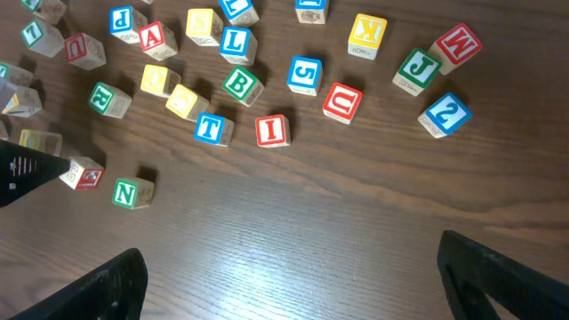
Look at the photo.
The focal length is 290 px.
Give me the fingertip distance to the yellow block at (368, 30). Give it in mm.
257
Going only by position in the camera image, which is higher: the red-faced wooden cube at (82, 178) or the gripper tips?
the red-faced wooden cube at (82, 178)
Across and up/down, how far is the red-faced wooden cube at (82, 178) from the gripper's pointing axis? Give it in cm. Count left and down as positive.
(+24.2, +9.4)
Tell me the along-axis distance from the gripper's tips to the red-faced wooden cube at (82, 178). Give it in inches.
9.1
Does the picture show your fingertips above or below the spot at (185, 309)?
above
